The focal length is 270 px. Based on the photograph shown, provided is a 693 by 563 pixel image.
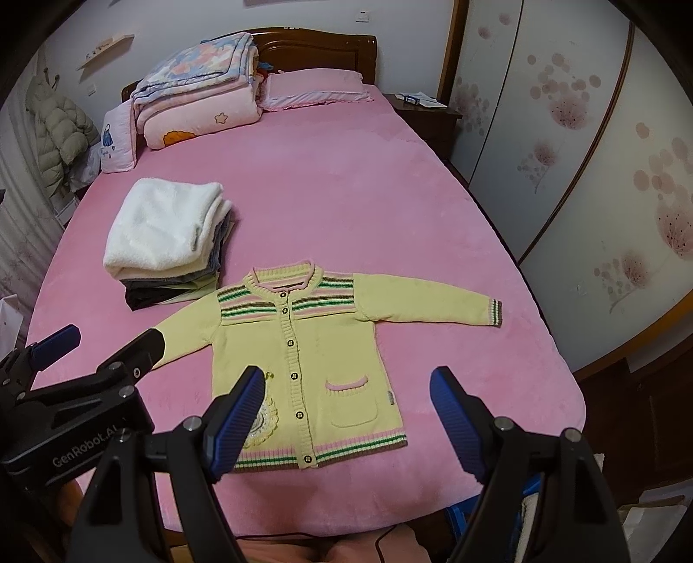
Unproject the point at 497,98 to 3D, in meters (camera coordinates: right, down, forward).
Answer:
(0.890, -1.187, 1.056)

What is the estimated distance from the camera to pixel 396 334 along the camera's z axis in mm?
498

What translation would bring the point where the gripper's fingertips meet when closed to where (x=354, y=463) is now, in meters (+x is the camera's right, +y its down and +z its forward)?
(0.009, 0.225, 0.233)

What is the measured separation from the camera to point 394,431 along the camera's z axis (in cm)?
38.9

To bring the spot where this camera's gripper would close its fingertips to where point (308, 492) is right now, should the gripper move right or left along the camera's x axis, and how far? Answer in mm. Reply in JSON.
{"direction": "left", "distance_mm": 63}

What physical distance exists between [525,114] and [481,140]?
0.461m

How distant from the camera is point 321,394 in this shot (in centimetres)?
42.5

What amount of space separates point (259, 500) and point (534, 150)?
5.465ft

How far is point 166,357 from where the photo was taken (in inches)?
17.19

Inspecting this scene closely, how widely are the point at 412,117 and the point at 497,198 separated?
2.405 feet

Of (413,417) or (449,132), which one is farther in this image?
(449,132)

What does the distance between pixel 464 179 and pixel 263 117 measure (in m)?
1.415

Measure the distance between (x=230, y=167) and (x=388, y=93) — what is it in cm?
142.6

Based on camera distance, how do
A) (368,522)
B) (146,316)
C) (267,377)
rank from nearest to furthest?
1. (368,522)
2. (267,377)
3. (146,316)

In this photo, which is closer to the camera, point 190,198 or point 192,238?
point 192,238

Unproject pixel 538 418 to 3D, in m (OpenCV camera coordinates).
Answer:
(0.394, 0.249, 0.403)

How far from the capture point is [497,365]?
0.463 meters

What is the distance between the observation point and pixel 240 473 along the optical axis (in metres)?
0.340

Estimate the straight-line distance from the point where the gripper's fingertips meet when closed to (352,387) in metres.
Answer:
0.326

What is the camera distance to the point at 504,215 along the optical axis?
1332 millimetres

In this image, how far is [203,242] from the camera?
480 millimetres

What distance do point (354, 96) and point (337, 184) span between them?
88.6cm

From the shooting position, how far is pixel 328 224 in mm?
657

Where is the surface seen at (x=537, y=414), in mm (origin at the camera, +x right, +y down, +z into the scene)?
(392, 241, 407)

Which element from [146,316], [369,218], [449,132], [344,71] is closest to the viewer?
[146,316]

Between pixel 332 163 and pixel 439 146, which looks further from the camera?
pixel 439 146

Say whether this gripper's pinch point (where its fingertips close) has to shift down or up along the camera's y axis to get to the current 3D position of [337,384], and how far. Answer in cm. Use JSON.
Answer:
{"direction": "down", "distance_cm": 11.2}
